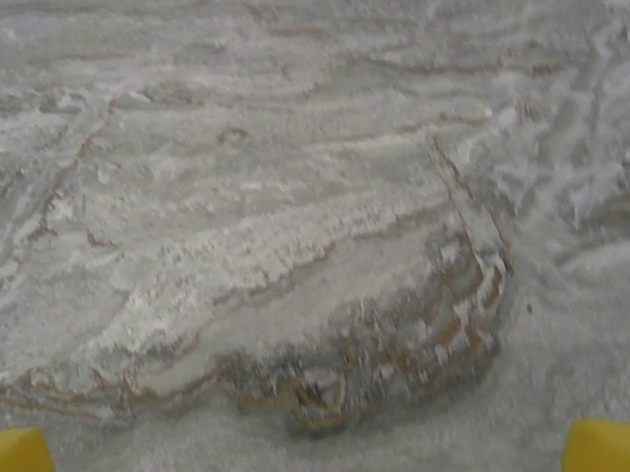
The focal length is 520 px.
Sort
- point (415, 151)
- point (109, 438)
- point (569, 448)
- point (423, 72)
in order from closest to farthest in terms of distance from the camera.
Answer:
point (569, 448) → point (109, 438) → point (415, 151) → point (423, 72)

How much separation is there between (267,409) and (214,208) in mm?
92

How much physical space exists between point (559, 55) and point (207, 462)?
249 mm

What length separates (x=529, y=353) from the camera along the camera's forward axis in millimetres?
173

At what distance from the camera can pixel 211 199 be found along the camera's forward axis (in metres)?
0.23

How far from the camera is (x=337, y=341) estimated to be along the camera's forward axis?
0.18m

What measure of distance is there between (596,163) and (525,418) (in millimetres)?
118

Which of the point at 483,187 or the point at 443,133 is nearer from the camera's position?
the point at 483,187

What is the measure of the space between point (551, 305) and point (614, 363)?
0.03 metres

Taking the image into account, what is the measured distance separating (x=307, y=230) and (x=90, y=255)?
0.09 meters

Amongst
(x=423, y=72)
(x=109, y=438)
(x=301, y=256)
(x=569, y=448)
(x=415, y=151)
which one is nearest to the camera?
(x=569, y=448)

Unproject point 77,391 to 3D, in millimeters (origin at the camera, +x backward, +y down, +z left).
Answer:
(-180, 56, 85)

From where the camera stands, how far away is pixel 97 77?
287 mm

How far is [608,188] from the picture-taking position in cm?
21.1

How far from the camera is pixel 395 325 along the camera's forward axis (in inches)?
7.22

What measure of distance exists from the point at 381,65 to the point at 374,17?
4.5cm

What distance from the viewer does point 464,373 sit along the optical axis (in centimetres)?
17.1

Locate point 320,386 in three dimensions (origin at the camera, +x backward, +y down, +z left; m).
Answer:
(-0.173, 0.051, -0.002)

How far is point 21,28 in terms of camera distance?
0.33 metres

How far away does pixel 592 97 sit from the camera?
244 millimetres

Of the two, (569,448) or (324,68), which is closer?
(569,448)

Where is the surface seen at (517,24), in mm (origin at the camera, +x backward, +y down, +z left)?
(-283, -114, -109)

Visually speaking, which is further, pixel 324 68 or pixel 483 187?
pixel 324 68
